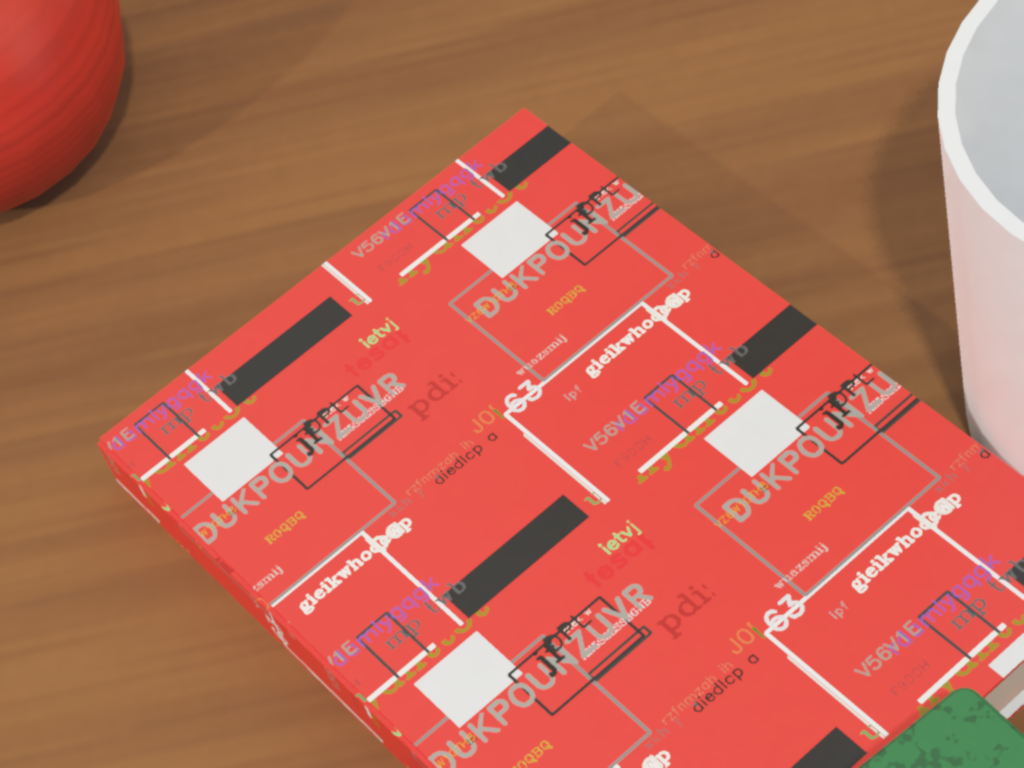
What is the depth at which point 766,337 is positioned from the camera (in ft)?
1.82

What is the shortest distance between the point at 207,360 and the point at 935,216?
161 millimetres

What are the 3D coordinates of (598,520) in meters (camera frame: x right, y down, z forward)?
(0.017, 0.027, 0.535)

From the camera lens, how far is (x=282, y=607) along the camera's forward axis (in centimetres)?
53.7

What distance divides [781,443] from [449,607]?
74 millimetres

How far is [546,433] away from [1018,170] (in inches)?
4.27

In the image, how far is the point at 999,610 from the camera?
506 millimetres

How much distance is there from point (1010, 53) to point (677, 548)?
11.5cm

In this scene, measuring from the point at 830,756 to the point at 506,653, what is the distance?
0.220 feet

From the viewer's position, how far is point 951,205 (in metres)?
0.49

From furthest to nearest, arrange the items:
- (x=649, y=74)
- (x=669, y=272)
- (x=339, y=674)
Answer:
(x=649, y=74) > (x=669, y=272) > (x=339, y=674)

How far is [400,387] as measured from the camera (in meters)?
0.56

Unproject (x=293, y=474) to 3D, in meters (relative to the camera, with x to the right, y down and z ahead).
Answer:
(-0.045, 0.019, 0.557)

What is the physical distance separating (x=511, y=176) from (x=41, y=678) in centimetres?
14.9

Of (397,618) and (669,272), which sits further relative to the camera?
(669,272)

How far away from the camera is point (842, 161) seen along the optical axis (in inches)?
23.65

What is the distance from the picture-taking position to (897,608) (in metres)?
0.51

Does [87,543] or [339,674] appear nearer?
[339,674]

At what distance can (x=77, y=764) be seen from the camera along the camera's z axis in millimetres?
544

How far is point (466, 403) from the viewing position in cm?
55.9

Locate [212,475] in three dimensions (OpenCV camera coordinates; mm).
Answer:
(-62, 19, 560)

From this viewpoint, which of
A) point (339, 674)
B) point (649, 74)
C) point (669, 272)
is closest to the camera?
point (339, 674)

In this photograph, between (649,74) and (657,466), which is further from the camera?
(649,74)
